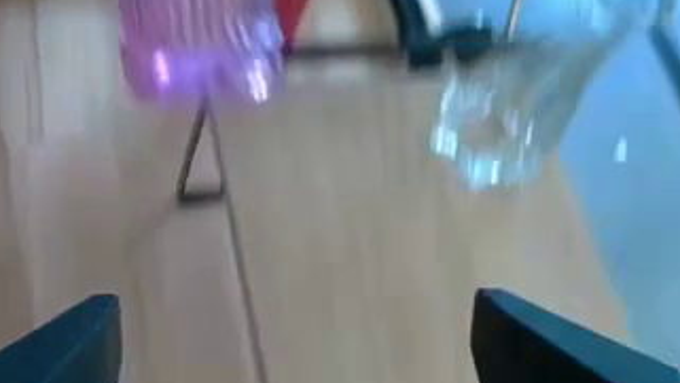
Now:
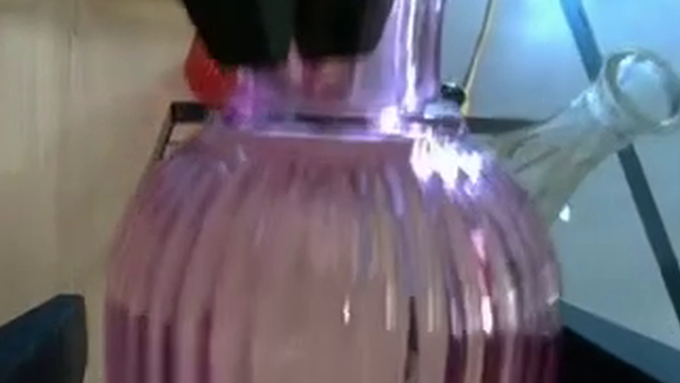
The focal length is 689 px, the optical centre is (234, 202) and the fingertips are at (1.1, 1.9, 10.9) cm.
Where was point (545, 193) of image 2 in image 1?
[553, 100]
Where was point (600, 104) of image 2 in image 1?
[598, 18]
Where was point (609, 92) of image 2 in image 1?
[599, 3]
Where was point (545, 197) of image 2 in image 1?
[554, 103]
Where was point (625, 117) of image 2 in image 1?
[616, 22]
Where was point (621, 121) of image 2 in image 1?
[613, 27]
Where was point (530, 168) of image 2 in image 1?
[541, 79]
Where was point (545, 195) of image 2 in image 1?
[553, 101]
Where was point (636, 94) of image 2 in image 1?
out of view
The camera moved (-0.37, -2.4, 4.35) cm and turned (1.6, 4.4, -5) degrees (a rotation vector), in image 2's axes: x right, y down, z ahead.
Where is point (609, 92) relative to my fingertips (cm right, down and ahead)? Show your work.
Match in image 1: (599, 3)
Lens distortion: small
With the camera's turn undone = (599, 3) rotated by (-1.6, -4.4, 5) degrees = (546, 59)
Parallax in x = 546 − 609 = -63 px
Pixels from centre = 546 − 234 = 312 px
Depth = (focal length × move right − pixels from centre × move ahead) / parallax = (689 × (-0.37) − 312 × 4.35) / (-63) = (-254.93 − 1357.2) / (-63) = -1612.13 / (-63) = 25.6 cm
Right of the camera = (x − centre x) × depth / focal length = (609 − 234) × 25.6 / 689 = 13.9 cm
Down from the camera = (y − centre y) × depth / focal length = (92 − 202) × 25.6 / 689 = -4.1 cm
From the fingertips = (right, down, depth) − fingertips = (13.9, -4.1, 25.6) − (1.1, 1.9, 10.9) = (12.8, -6.0, 14.7) cm
Would the fingertips close on that exact spot? no
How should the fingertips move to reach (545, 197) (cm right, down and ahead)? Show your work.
Match in image 1: (554, 103)
Lens distortion: small
With the camera's turn undone = (554, 103) rotated by (-1.6, -4.4, 5) degrees = (497, 150)
Parallax in x = 497 − 545 = -48 px
Pixels from centre = 497 − 234 = 263 px
Depth = (focal length × move right − pixels from centre × move ahead) / parallax = (689 × (-0.37) − 263 × 4.35) / (-48) = (-254.93 − 1144.05) / (-48) = -1398.98 / (-48) = 29.1 cm
Right of the camera = (x − centre x) × depth / focal length = (545 − 234) × 29.1 / 689 = 13.1 cm
Down from the camera = (y − centre y) × depth / focal length = (197 − 202) × 29.1 / 689 = -0.2 cm
From the fingertips = (right, down, depth) − fingertips = (13.1, -0.2, 29.1) − (1.1, 1.9, 10.9) = (12.0, -2.1, 18.2) cm
Would the fingertips close on that exact spot? no
